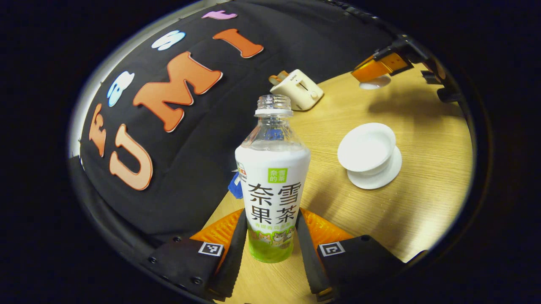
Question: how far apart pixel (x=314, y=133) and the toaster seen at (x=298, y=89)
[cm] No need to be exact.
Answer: approximately 14cm

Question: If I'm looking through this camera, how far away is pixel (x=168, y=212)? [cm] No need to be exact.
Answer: approximately 37cm

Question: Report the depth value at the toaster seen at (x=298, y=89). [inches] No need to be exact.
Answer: approximately 12in

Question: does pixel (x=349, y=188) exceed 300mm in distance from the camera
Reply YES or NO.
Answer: NO

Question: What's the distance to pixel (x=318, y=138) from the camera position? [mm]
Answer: approximately 258mm

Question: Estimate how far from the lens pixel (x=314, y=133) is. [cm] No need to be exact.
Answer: approximately 28cm

